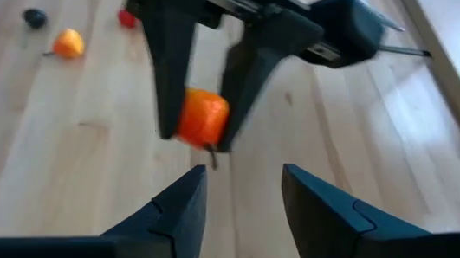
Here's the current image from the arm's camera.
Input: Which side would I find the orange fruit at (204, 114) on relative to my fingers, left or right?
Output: Left.
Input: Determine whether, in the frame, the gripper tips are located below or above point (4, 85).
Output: Below.
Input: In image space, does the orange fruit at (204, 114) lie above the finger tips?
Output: Yes.
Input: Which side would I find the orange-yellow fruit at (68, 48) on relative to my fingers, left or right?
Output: Left.
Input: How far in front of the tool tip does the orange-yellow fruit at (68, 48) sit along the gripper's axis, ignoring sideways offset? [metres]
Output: 0.244 m.
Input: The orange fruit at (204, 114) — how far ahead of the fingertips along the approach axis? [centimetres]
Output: 2.6 cm.
